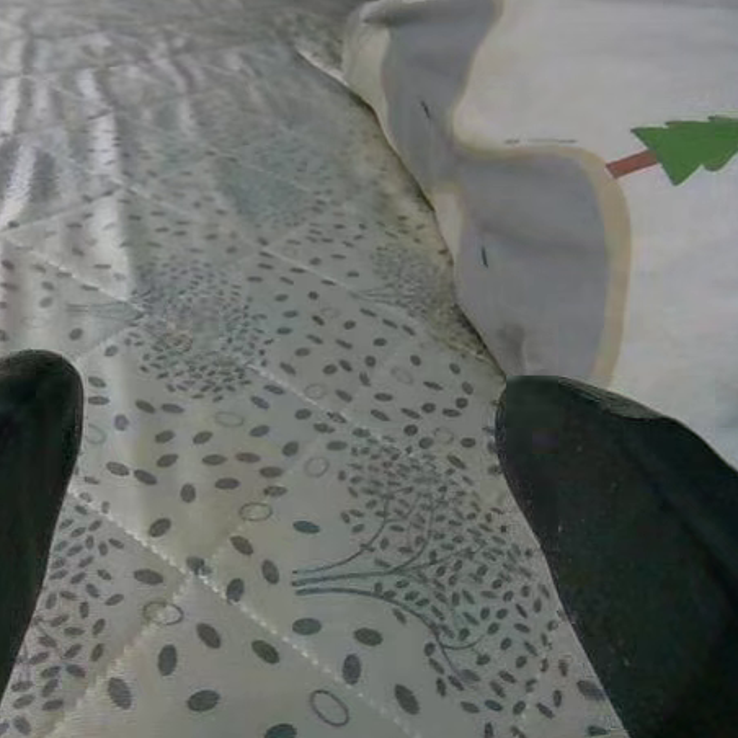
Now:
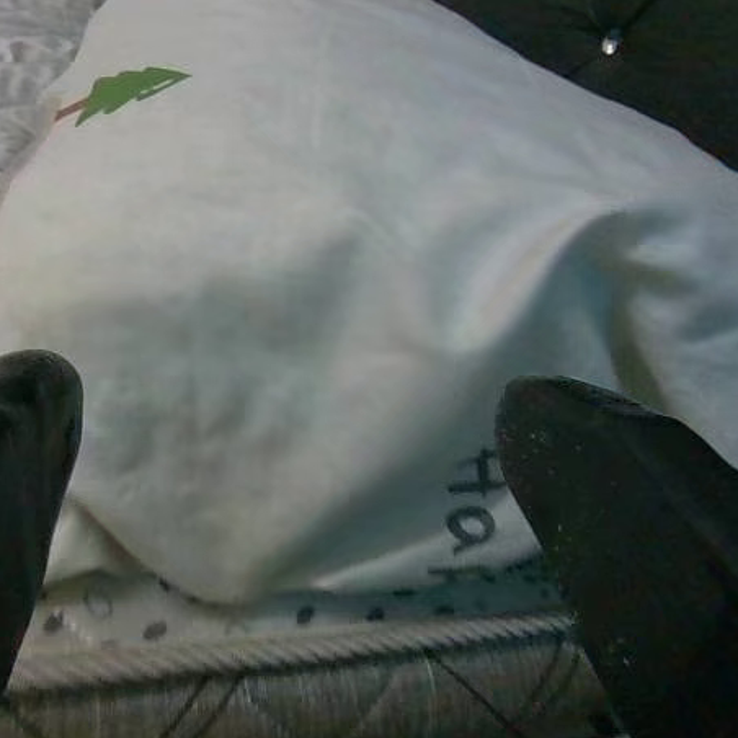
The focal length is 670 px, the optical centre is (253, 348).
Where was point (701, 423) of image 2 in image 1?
out of view
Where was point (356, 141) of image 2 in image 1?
out of view
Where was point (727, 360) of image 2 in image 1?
out of view
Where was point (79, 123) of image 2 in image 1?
[677, 181]
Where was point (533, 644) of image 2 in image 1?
out of view
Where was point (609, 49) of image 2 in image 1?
out of view
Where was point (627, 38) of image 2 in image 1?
out of view
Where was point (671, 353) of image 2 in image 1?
out of view
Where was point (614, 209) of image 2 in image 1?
out of view
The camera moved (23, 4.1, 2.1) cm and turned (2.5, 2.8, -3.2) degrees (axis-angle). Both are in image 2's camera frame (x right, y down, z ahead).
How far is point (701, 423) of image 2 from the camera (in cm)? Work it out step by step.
In image 1: out of view, so can't triangulate
Depth by eye ≈ 20.3 cm
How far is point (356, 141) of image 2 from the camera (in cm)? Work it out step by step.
In image 1: out of view, so can't triangulate
Depth by eye ≈ 22.6 cm
